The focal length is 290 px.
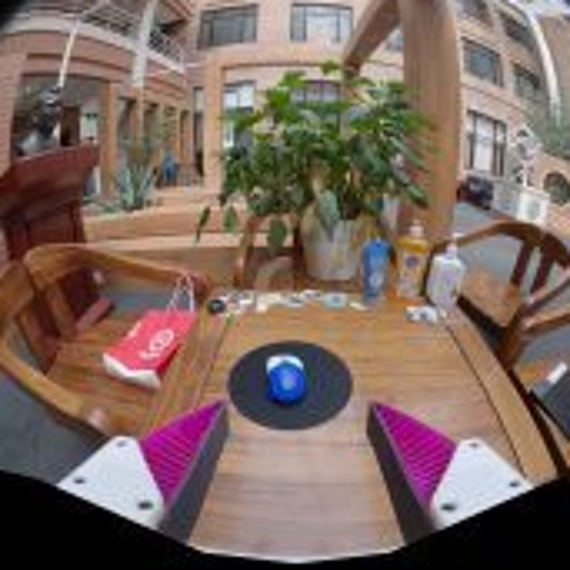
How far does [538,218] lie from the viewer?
3.95 meters

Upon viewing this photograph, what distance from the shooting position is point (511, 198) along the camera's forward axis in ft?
13.74

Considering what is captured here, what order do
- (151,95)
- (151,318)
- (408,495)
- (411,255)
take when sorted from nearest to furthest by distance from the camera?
(408,495) < (411,255) < (151,318) < (151,95)

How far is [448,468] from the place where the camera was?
0.08m

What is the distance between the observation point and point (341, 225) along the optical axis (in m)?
1.06

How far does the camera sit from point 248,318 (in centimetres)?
66.7

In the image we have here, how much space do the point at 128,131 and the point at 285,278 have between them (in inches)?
227.27

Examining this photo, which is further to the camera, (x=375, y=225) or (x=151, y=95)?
(x=151, y=95)

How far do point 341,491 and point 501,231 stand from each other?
162.3 cm

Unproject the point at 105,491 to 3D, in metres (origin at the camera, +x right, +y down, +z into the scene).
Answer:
(-0.059, 0.064, 0.060)

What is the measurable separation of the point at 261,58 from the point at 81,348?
457.9 centimetres

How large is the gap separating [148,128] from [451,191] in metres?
5.72

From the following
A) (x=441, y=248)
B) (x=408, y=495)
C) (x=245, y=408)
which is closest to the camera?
(x=408, y=495)

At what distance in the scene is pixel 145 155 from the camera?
4.99 m

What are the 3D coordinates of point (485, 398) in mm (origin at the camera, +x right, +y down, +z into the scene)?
(366, 204, 410)

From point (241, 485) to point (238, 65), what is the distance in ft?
16.26

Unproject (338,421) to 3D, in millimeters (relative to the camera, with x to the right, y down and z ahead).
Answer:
(80, 208, 405)

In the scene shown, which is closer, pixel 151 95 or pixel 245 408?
pixel 245 408

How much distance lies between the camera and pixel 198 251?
172.7 cm

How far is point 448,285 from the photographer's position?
0.67 meters

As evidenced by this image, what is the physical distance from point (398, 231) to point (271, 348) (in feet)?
5.43

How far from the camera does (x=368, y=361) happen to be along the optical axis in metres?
0.53

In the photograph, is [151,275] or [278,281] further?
[278,281]
